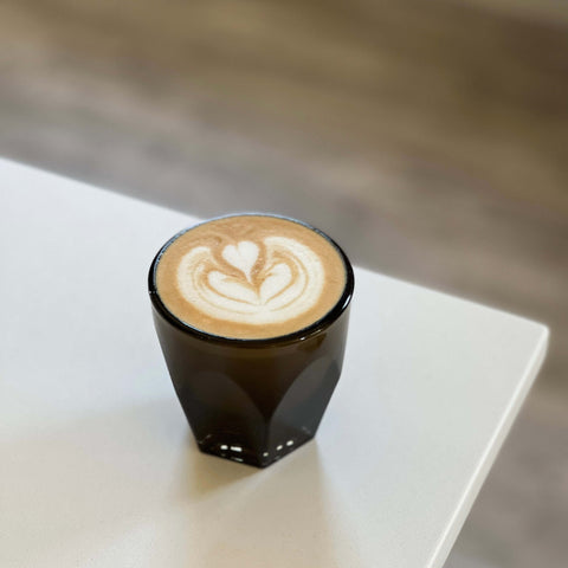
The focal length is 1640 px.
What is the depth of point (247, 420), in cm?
65.7
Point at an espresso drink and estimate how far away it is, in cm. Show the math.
Pixel: (251, 330)
Endpoints: (246, 214), (258, 465)
Size in pixels = √((258 - 246)² + (465 - 214)²) = 251 px
True size ≈ 9.9 cm
Depth = focal length · true size / size in pixels = 1640 · 9.9 / 251 = 64.7 cm
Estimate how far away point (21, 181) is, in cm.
85.3
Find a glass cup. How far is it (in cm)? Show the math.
Pixel: (255, 378)
Endpoints: (172, 380), (340, 373)
Size in pixels = √((340 - 172)² + (380 - 373)²) = 168 px
True size ≈ 6.6 cm
Depth = focal length · true size / size in pixels = 1640 · 6.6 / 168 = 64.4 cm
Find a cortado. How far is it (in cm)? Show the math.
Pixel: (250, 276)
Endpoints: (155, 281), (344, 273)
Size in pixels = √((344 - 155)² + (281 - 273)²) = 189 px
True size ≈ 7.5 cm
Depth = focal length · true size / size in pixels = 1640 · 7.5 / 189 = 65.1 cm
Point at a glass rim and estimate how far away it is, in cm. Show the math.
Pixel: (255, 340)
Endpoints: (150, 295), (352, 297)
Size in pixels = √((352 - 150)² + (297 - 295)²) = 202 px
True size ≈ 7.7 cm
Depth = focal length · true size / size in pixels = 1640 · 7.7 / 202 = 62.5 cm
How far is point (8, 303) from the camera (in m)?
0.760
